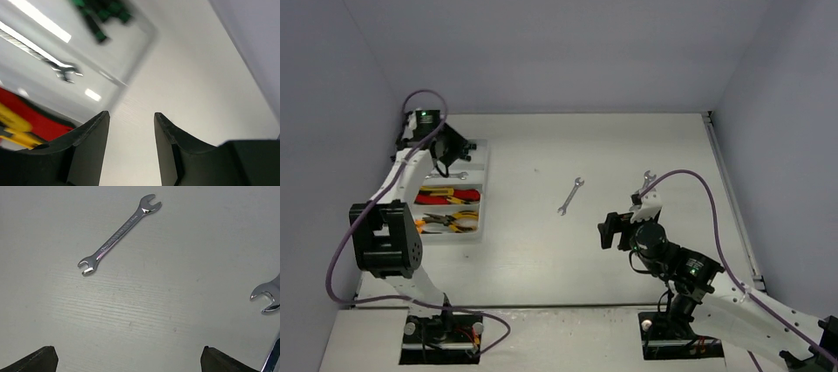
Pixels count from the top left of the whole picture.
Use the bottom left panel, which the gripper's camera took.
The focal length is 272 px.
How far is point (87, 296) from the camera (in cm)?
34.8
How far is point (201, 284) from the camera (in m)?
0.321
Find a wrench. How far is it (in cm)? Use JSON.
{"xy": [119, 234], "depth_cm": 36.7}
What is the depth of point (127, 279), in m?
0.344
